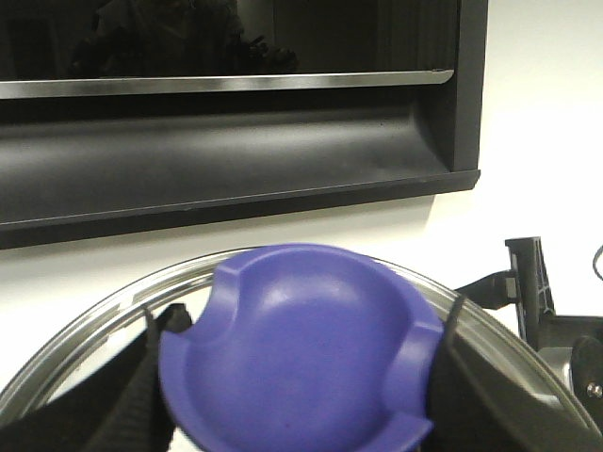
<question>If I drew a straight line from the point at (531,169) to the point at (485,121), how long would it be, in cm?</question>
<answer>10.2 cm</answer>
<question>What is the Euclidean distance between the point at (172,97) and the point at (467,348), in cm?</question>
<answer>40.1 cm</answer>
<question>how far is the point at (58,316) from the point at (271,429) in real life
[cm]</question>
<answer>44.3 cm</answer>
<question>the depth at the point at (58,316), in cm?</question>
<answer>46.7 cm</answer>
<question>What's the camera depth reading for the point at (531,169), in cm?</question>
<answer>62.8 cm</answer>
